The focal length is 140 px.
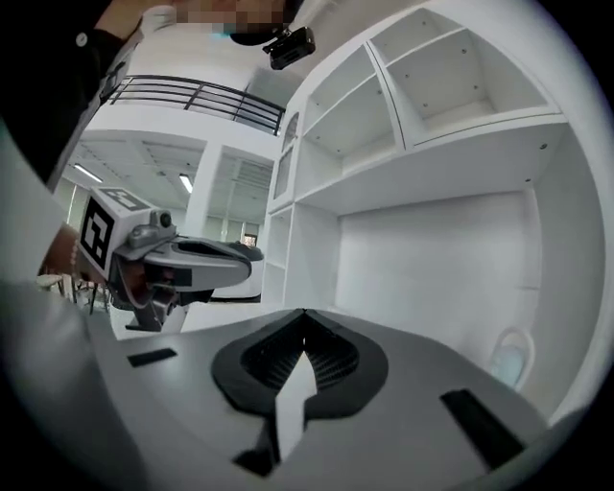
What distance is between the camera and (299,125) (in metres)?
0.58

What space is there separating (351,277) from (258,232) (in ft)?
21.61

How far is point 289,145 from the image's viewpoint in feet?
2.15

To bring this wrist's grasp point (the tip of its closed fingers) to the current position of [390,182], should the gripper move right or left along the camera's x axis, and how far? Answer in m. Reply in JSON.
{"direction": "right", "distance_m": 0.209}

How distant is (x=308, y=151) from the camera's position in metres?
0.58

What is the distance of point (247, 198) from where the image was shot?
403.8cm

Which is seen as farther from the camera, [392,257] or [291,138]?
[291,138]

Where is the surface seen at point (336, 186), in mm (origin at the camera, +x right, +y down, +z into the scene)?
(79, -149, 375)

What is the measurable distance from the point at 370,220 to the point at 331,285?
33.5 cm

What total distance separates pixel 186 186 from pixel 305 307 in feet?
12.88

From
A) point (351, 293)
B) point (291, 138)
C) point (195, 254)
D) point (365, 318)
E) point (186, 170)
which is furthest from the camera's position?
point (186, 170)

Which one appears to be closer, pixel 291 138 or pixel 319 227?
pixel 319 227

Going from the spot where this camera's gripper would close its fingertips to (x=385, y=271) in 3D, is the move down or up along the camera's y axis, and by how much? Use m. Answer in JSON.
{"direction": "down", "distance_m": 0.055}

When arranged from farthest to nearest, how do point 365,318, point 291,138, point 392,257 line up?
point 291,138 → point 365,318 → point 392,257

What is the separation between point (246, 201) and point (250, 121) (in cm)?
259.7

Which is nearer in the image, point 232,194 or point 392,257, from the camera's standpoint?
point 392,257

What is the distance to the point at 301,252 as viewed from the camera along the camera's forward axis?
0.56 meters

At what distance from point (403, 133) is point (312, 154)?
45.5 cm

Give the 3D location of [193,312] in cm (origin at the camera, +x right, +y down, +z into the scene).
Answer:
(-50.1, 31.3, 50.4)

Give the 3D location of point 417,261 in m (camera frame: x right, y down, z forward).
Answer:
(0.341, 0.062, 0.380)

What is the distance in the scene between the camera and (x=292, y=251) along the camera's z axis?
21.14 inches

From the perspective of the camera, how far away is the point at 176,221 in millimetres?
4256

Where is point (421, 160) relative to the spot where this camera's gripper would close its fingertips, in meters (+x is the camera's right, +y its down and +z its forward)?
(0.216, -0.201, 0.097)

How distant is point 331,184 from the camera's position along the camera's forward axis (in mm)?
368

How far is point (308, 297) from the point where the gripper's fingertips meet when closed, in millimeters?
502

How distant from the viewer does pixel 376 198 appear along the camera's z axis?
410mm

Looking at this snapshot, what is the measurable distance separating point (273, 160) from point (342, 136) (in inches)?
70.45
